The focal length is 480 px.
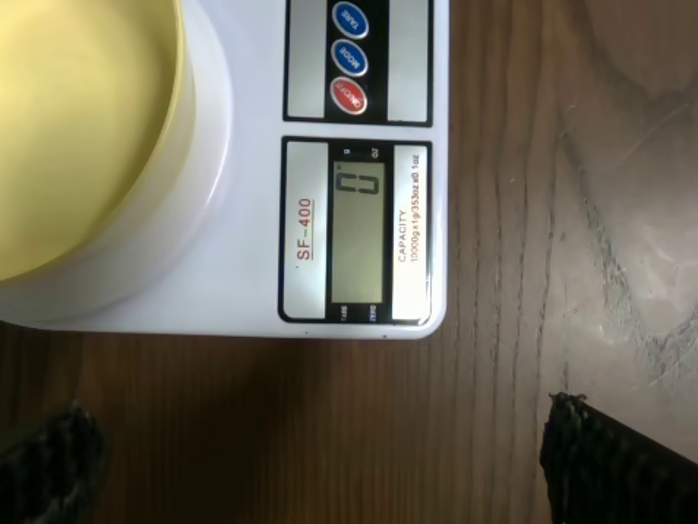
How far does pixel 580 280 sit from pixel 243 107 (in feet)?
0.478

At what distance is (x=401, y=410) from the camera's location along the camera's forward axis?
18.9 centimetres

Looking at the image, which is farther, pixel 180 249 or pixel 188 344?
pixel 188 344

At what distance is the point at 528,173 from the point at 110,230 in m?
0.156

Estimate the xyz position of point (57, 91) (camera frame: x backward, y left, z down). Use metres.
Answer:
(-0.153, 0.098, -0.057)

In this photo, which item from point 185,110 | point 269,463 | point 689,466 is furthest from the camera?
point 269,463

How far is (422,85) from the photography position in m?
0.182

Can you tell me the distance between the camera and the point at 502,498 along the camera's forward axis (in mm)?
186

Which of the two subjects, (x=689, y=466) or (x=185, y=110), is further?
(x=185, y=110)

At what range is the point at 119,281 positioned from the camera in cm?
15.9

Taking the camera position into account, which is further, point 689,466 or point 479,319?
point 479,319

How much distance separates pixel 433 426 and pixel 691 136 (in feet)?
0.503

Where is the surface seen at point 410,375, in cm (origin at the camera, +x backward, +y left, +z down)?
(-19.0, -2.4, 4.5)

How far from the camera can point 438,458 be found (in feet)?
0.615

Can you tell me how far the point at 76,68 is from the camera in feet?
0.500

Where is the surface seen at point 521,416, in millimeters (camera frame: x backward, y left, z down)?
(-188, -67, 60)

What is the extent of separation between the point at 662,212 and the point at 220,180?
0.561 ft

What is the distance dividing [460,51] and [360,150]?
2.53 inches

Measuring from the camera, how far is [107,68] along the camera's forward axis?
152mm

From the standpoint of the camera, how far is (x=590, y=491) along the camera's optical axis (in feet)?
0.286

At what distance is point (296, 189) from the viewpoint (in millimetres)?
174

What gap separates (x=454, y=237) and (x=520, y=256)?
27 mm

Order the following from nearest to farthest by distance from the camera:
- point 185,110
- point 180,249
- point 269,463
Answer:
point 185,110, point 180,249, point 269,463
